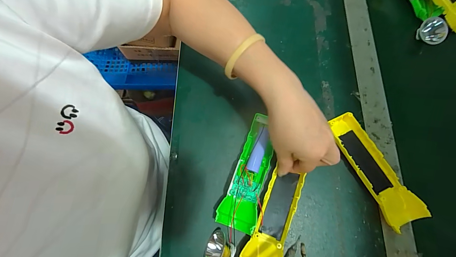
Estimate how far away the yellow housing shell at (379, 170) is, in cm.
31.6
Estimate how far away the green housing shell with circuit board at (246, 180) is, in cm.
31.4
